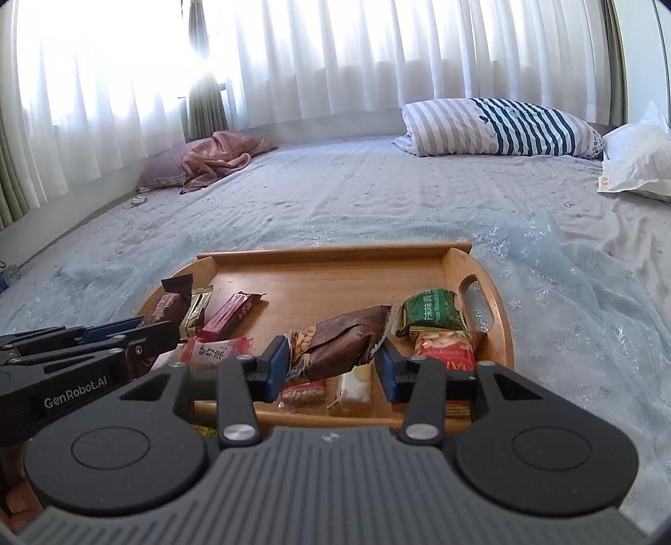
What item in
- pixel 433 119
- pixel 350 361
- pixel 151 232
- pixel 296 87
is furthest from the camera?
pixel 296 87

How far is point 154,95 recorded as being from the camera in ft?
3.754

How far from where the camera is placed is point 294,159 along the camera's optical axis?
46.63 inches

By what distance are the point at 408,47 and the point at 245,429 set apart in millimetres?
1677

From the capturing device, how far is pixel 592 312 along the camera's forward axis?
0.792 ft

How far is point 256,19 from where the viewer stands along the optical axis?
1.267 meters

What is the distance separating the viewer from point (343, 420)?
0.601 ft

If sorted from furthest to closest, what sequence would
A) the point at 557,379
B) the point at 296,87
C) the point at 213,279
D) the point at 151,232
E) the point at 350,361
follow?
the point at 296,87 > the point at 151,232 > the point at 213,279 > the point at 557,379 > the point at 350,361

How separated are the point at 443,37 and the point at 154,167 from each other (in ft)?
4.896

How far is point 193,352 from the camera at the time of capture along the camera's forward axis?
0.246m

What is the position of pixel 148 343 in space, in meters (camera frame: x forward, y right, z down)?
(0.141, -0.096, 0.039)

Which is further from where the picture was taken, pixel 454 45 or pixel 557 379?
pixel 454 45

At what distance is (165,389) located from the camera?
0.227 ft

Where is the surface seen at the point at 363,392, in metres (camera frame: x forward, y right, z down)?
(0.206, 0.022, 0.086)

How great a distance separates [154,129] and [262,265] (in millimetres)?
1252

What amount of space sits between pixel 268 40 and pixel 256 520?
183.3 cm

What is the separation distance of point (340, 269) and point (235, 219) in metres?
0.334

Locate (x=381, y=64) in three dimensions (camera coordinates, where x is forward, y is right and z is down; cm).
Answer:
(132.2, 24.7, -102.2)

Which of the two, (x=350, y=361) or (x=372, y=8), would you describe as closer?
(x=350, y=361)

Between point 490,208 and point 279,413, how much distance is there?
51.9 cm

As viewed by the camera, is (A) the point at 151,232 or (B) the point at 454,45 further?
(B) the point at 454,45

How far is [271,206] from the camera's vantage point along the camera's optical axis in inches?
26.49

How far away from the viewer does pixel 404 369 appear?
9.8 cm
